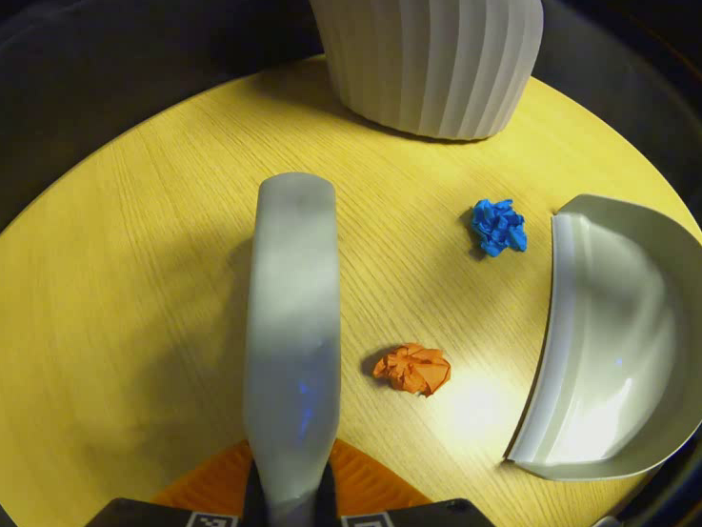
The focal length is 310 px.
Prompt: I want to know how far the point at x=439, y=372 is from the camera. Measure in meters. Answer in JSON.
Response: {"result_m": 0.145}

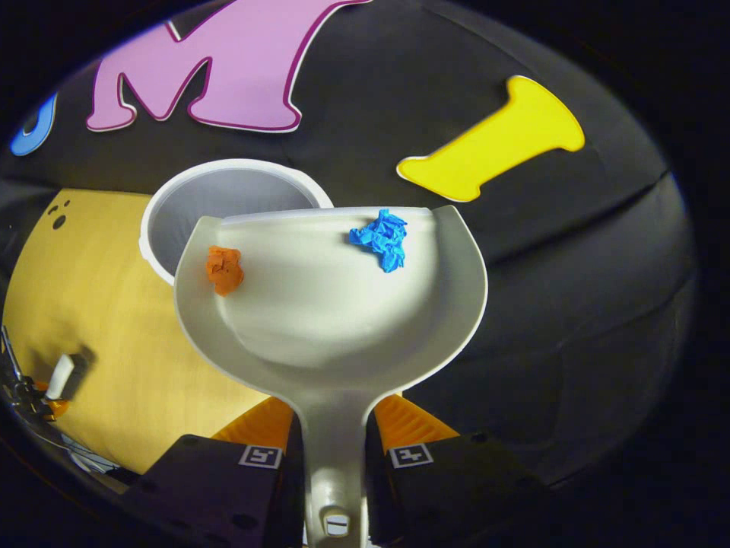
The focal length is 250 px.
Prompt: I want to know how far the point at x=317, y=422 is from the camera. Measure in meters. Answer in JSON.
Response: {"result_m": 0.090}

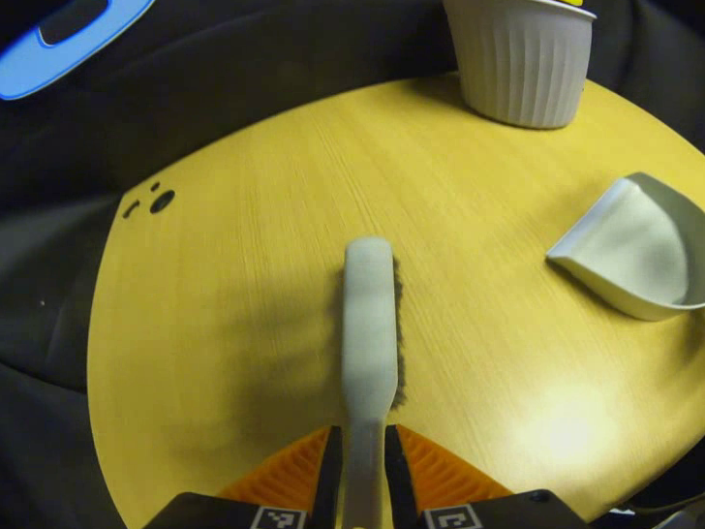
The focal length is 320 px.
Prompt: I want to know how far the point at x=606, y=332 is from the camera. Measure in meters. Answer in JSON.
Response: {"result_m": 0.164}

